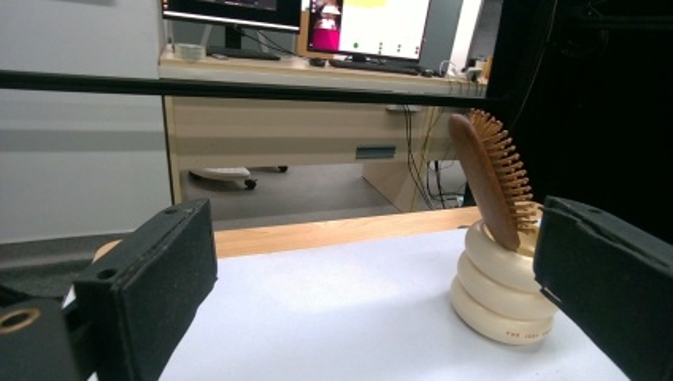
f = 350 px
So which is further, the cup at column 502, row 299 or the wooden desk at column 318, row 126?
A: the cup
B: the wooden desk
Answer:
B
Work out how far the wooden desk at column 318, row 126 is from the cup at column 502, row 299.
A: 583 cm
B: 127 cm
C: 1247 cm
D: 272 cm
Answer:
B
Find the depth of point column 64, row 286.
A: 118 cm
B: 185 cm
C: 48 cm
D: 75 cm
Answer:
A
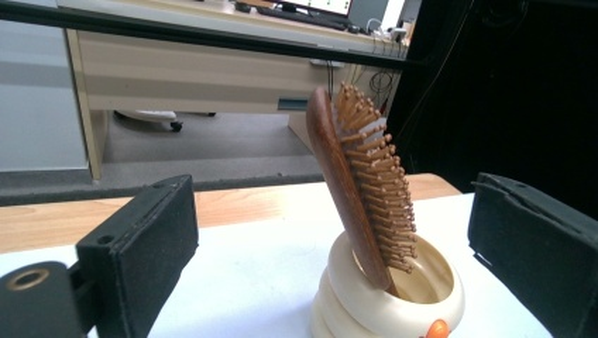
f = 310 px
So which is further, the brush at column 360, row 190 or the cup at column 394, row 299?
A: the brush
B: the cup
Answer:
B
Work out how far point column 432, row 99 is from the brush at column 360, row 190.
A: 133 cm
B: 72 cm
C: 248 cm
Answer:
A
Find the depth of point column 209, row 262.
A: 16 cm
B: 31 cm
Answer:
B
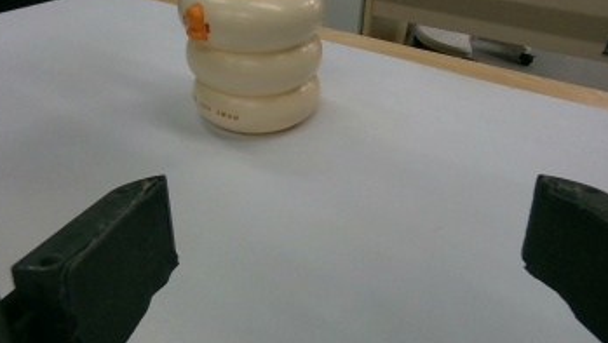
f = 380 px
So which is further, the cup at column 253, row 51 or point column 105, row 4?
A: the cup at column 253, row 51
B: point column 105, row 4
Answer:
B
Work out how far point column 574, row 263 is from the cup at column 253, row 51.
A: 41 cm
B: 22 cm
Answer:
B
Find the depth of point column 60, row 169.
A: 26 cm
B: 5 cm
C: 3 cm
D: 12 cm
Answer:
A
